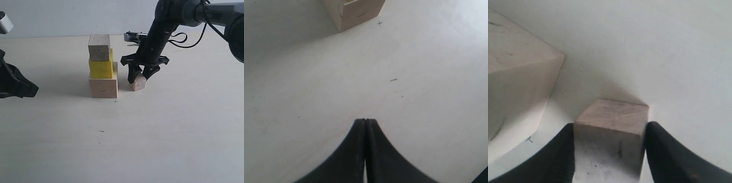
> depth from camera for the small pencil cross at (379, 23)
About 340 millimeters.
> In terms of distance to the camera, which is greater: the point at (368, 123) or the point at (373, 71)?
The point at (373, 71).
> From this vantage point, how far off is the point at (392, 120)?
About 312 millimeters.
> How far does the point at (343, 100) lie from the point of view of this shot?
About 303 millimeters.
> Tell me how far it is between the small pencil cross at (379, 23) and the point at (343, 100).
About 152 millimeters.
